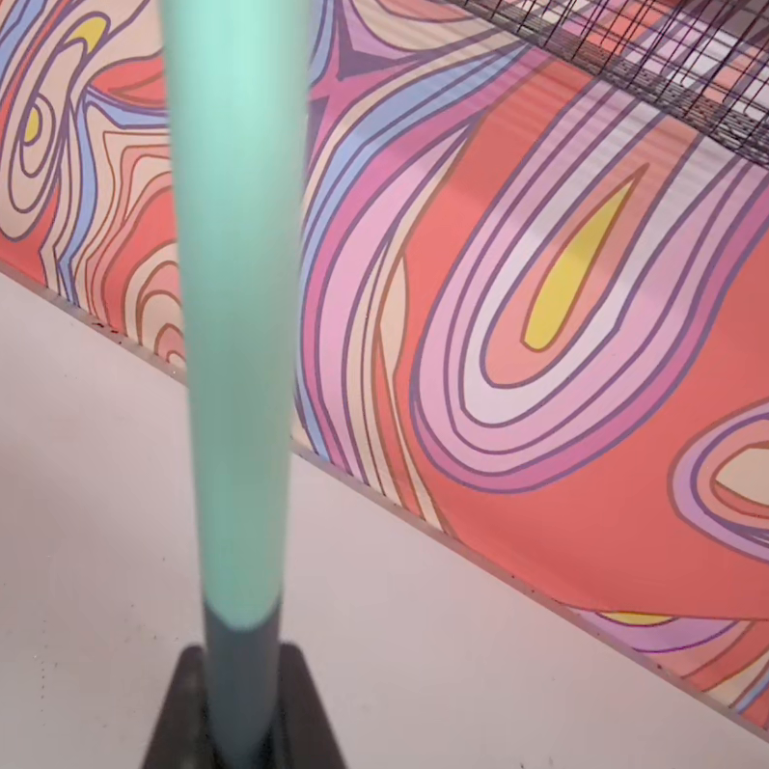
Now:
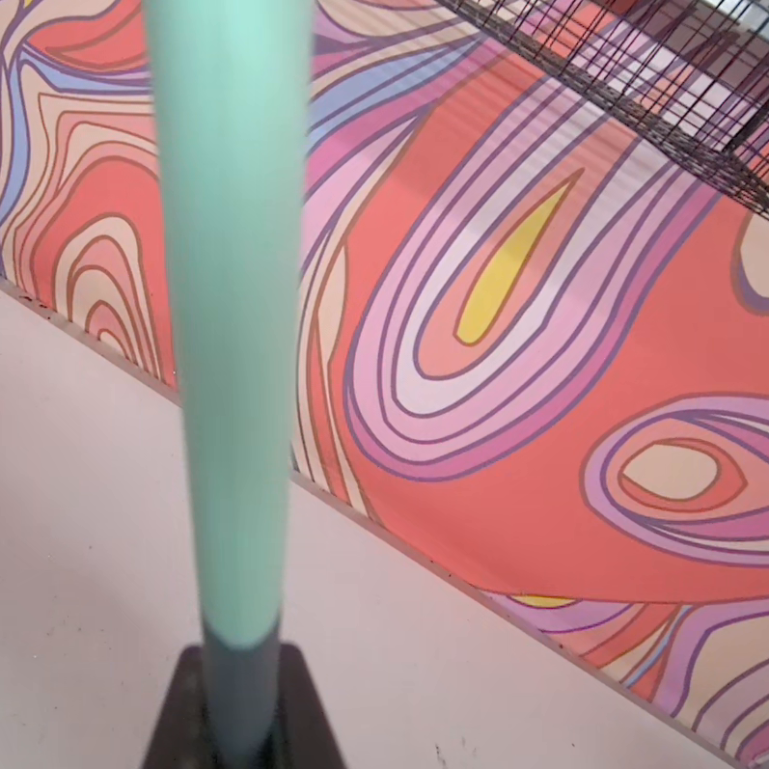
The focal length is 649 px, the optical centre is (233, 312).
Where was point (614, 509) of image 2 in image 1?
[708, 519]
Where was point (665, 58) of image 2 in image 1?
[725, 45]
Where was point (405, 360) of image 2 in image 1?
[472, 368]
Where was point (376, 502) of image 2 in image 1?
[450, 515]
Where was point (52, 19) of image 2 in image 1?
[113, 62]
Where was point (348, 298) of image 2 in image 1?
[410, 309]
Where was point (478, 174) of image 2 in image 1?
[535, 177]
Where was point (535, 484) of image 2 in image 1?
[619, 494]
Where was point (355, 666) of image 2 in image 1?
[432, 680]
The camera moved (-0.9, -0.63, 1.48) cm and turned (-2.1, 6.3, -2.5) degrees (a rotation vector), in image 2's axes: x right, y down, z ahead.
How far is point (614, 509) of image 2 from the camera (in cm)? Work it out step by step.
Match in image 1: (708, 519)
Lens distortion: small, but non-square pixels can throw off triangulation
Depth by eye ≈ 56.4 cm
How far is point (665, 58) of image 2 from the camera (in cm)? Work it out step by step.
Match in image 1: (725, 45)
Lens distortion: small, but non-square pixels can throw off triangulation
Depth by eye ≈ 43.5 cm
